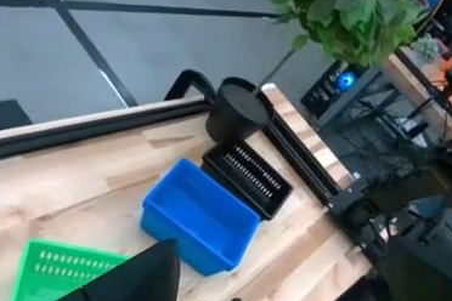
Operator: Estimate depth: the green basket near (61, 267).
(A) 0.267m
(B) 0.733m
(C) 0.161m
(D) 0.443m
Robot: (D) 0.443m
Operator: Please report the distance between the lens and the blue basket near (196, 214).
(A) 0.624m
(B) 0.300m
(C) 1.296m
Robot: (A) 0.624m
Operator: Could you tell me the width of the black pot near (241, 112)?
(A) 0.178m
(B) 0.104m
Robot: (B) 0.104m
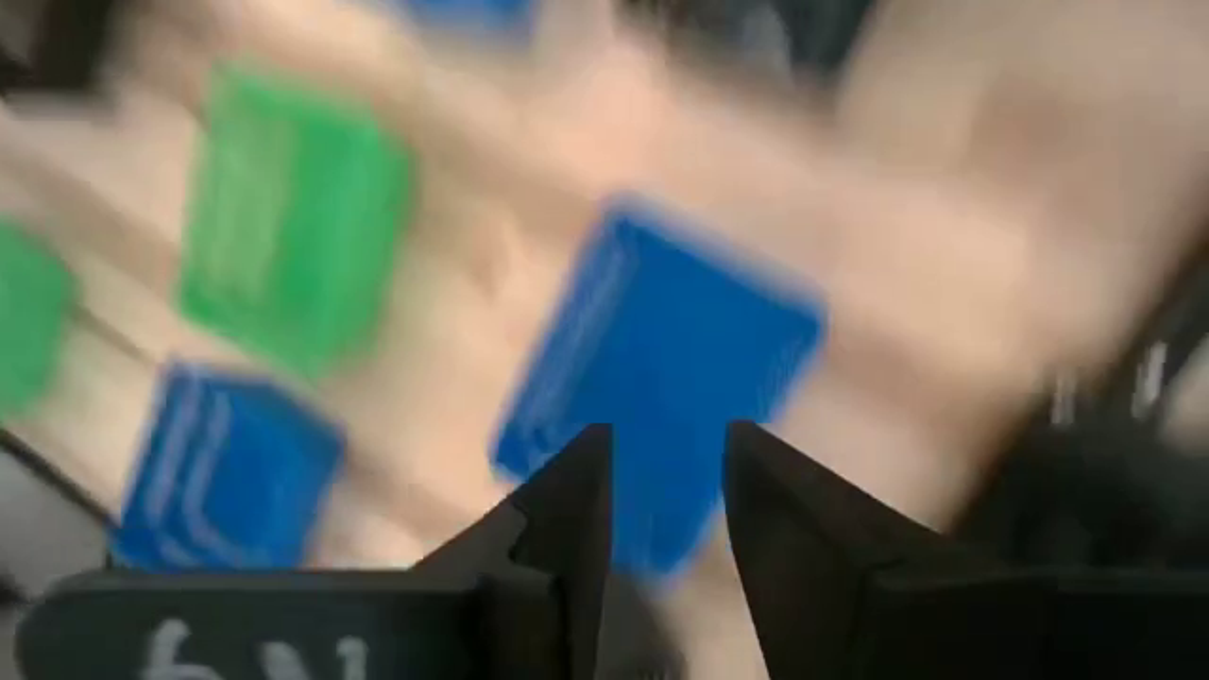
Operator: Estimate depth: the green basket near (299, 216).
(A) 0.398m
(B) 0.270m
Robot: (A) 0.398m
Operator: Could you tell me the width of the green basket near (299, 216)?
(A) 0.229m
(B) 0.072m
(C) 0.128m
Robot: (C) 0.128m
